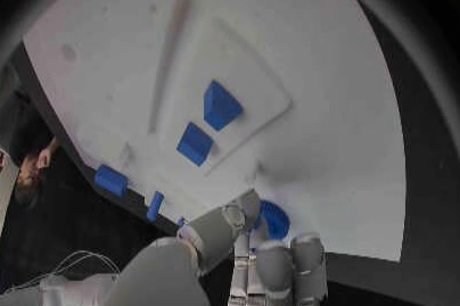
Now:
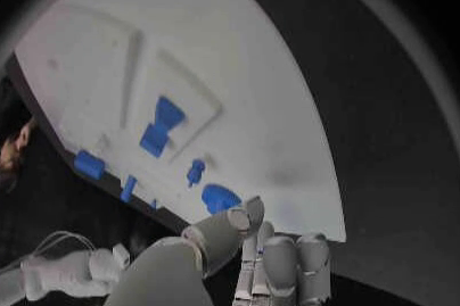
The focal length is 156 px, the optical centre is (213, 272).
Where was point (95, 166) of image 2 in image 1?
[117, 183]
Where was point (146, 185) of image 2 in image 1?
[175, 203]
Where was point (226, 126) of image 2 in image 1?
[291, 127]
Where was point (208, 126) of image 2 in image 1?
[268, 126]
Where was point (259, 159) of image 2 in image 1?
[324, 169]
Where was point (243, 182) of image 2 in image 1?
[297, 196]
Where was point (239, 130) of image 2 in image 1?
[308, 132]
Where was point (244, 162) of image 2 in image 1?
[304, 172]
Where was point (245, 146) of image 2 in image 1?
[310, 152]
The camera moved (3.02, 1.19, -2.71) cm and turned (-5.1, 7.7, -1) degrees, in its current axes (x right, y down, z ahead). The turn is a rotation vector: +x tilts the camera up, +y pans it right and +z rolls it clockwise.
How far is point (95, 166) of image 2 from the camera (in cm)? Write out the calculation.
Match in image 1: (117, 183)
Lens distortion: too large to triangulate
Depth by eye ≈ 23.3 cm
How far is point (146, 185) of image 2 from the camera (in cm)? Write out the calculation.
Match in image 1: (175, 203)
Lens distortion: too large to triangulate
Depth by eye ≈ 27.4 cm
